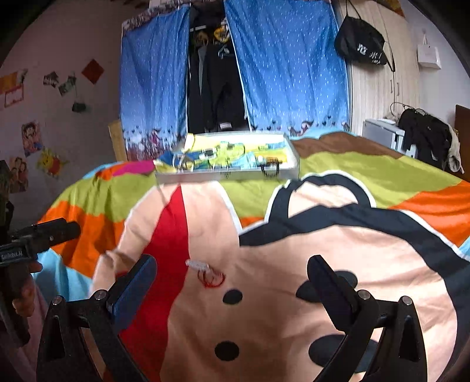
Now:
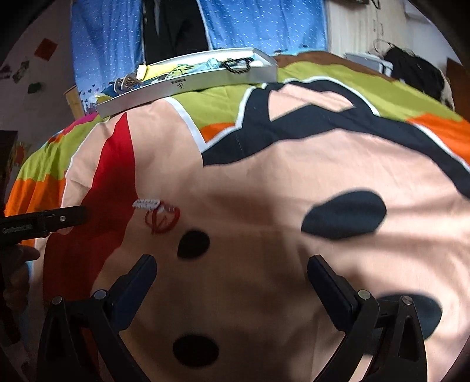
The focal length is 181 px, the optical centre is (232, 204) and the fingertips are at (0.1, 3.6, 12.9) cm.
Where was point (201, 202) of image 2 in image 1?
[236, 270]
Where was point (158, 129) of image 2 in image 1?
[207, 209]
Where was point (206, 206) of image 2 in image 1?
[240, 274]
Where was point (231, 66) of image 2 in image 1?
[265, 169]
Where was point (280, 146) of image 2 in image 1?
[291, 239]
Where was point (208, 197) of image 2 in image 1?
[241, 268]
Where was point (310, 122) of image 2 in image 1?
[316, 220]
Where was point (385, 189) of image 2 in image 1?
[360, 270]
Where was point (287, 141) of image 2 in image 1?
[296, 235]
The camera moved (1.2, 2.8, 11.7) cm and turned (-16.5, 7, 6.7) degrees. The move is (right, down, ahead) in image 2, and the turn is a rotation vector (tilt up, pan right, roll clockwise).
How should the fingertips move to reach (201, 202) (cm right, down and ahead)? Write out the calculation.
Same point in image 1: (236, 270)
Lens distortion: too large to triangulate
Depth by eye: about 18.4 cm
Right of the camera = (x - centre x) * depth / focal length = (201 - 232) * 18.4 / 181 = -3.2 cm
Down from the camera = (y - centre y) * depth / focal length = (202 - 204) * 18.4 / 181 = -0.2 cm
From the fingertips = (right, down, depth) - fingertips = (-3.2, -0.2, 18.4) - (0.1, 3.6, 12.9) = (-3.3, -3.8, 5.5) cm
Between the fingers? no
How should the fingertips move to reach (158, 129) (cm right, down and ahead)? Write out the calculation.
Same point in image 1: (207, 209)
Lens distortion: too large to triangulate
Depth by eye: about 24.9 cm
Right of the camera: about -11.6 cm
Down from the camera: about -11.8 cm
From the fingertips = (right, down, depth) - fingertips = (-11.6, -11.8, 24.9) - (0.1, 3.6, 12.9) = (-11.7, -15.4, 12.0) cm
Between the fingers? no
